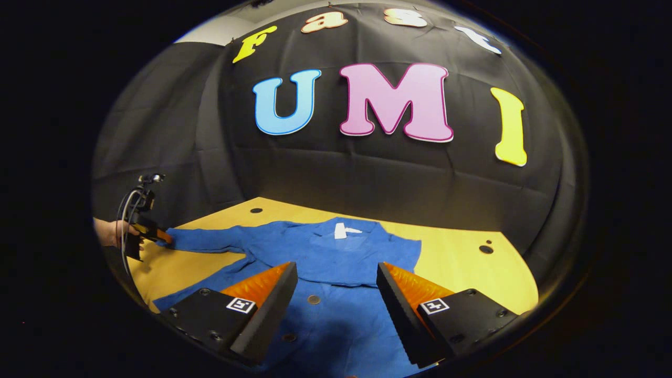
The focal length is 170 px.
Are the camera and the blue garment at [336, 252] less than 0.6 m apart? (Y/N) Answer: Y
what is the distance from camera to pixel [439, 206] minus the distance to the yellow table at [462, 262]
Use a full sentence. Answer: Measured from the camera, pixel [439, 206] sits behind the yellow table at [462, 262] by 0.181 m.
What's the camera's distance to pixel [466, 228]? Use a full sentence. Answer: As far as I can tell, pixel [466, 228] is 0.467 m from the camera.
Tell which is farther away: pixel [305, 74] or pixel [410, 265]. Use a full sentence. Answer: Of pixel [305, 74] and pixel [410, 265], the one with the larger depth is pixel [305, 74].
